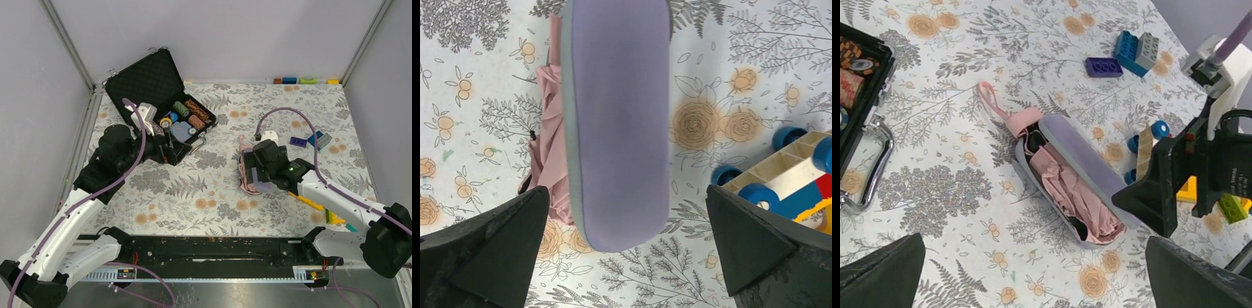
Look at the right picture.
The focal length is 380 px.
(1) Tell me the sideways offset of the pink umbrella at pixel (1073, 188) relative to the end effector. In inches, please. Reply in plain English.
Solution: Relative to the jaws, the side-to-side position of the pink umbrella at pixel (1073, 188) is 1.7 in to the right.
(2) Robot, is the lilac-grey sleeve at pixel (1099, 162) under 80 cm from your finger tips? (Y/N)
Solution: Y
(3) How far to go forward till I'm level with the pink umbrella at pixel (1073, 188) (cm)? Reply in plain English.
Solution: Along the tool axis, the pink umbrella at pixel (1073, 188) sits beyond the tool tip by 21.4 cm.
